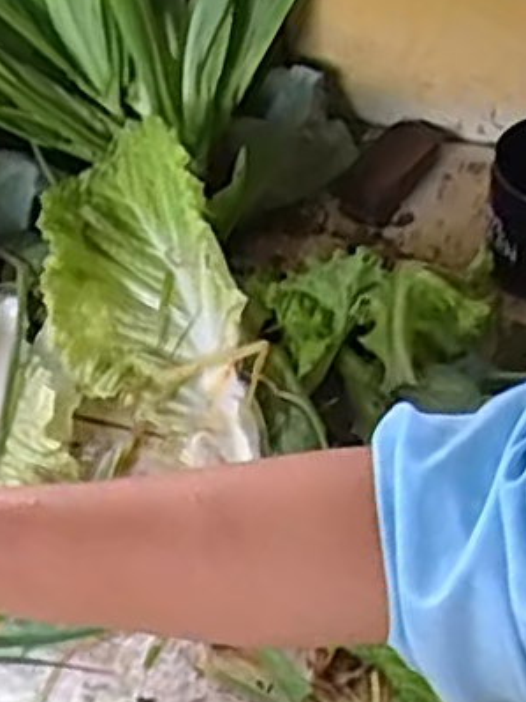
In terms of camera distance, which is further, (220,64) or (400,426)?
(220,64)

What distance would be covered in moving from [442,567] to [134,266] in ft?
1.321

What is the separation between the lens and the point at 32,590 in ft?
1.314

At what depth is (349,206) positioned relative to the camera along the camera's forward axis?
772 mm

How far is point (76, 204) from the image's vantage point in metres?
0.712

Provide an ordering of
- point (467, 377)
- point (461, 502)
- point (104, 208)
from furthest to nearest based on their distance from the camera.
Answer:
point (104, 208) > point (467, 377) > point (461, 502)

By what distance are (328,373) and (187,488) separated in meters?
0.280

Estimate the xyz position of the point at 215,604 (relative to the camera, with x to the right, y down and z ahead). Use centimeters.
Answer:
(-1.8, 9.4, 39.5)

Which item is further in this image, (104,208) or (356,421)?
(104,208)

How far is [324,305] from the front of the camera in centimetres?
68.1

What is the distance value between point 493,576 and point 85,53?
1.665ft

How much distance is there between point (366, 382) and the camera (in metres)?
0.664

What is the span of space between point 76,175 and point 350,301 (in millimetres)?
209

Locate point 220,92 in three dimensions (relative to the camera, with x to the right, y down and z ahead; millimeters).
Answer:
(-27, -174, 746)

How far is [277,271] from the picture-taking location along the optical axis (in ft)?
2.461

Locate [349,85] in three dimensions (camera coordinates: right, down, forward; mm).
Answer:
(64, -193, 800)

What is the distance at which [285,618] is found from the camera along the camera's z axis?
0.396 m

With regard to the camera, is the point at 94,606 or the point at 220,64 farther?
the point at 220,64

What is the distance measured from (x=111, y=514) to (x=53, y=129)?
1.332 feet

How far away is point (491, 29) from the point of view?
71.8cm

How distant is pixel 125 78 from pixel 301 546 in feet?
1.454

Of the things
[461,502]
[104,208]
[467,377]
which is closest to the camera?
[461,502]

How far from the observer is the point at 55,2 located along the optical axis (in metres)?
0.724
